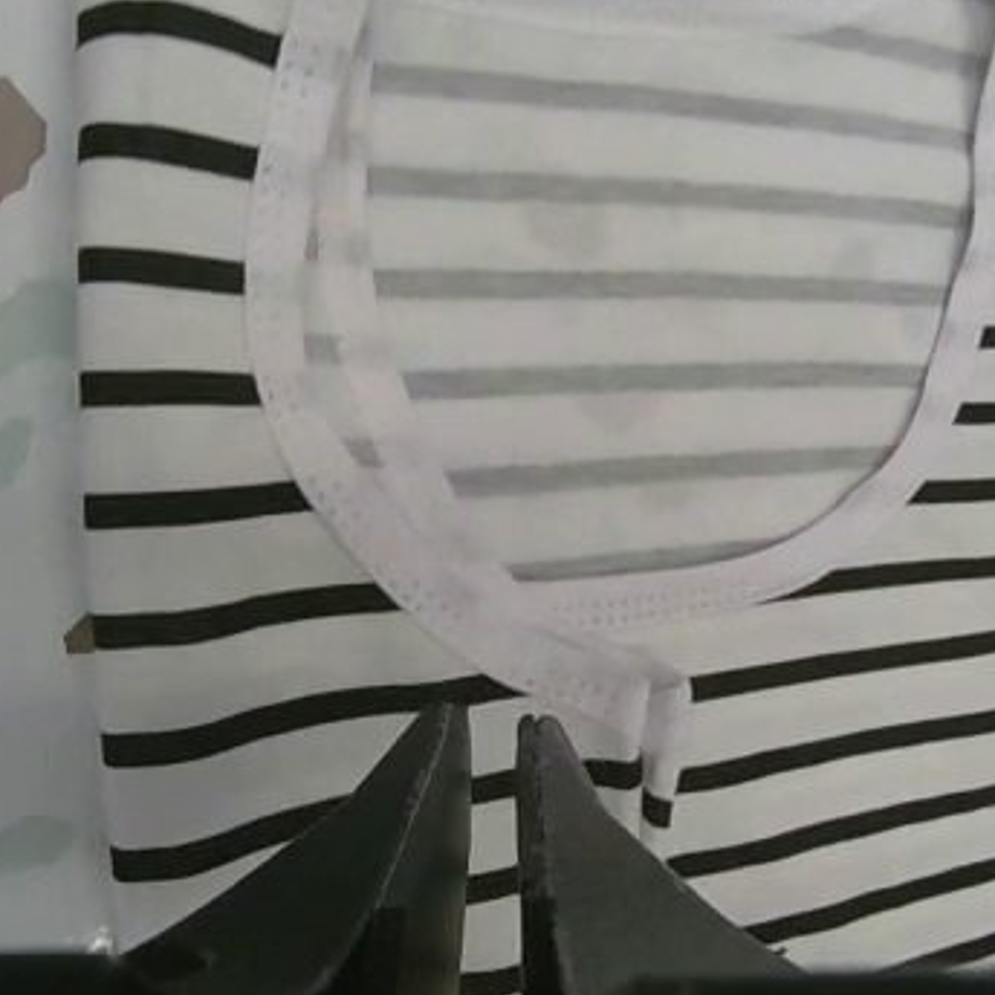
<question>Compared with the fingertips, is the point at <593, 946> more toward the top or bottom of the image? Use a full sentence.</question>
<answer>The point at <593, 946> is closer to the bottom edge than the fingertips.</answer>
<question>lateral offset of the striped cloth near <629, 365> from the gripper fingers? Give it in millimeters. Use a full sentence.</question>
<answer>The lateral shift required before the jaws line up with the striped cloth near <629, 365> is 24 millimeters right.</answer>
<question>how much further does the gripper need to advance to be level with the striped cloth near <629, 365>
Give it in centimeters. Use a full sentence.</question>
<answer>Only counting the approach direction, the striped cloth near <629, 365> is forward of the fingertip plane by 9.6 centimeters.</answer>
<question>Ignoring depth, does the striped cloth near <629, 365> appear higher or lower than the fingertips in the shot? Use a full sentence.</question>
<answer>In the shot, the striped cloth near <629, 365> appears higher than the fingertips.</answer>
